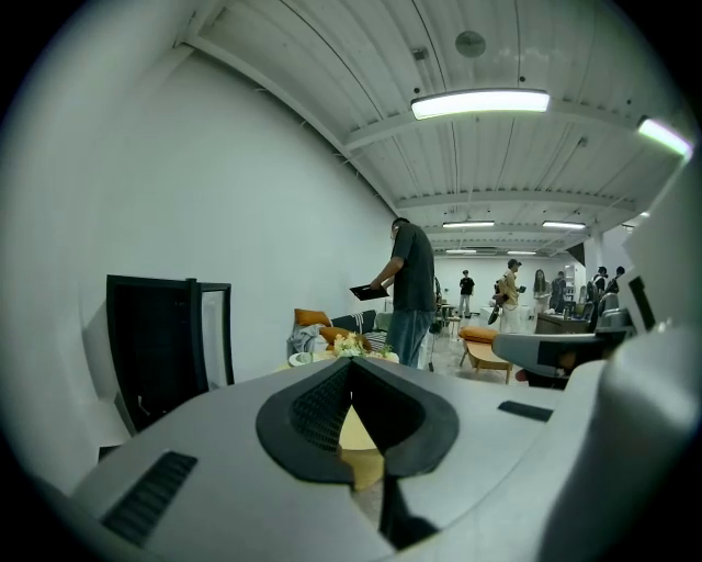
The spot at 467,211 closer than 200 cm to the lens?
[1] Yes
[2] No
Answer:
2
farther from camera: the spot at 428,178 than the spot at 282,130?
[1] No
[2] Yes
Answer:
2
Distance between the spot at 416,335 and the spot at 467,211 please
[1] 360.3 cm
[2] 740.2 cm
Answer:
1
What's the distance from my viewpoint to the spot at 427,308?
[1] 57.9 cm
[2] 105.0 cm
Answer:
2
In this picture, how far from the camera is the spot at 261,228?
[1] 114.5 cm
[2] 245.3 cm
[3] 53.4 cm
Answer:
1
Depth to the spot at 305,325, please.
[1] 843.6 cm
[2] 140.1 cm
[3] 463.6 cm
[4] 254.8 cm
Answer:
2
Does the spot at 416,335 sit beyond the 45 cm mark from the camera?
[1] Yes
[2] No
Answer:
1
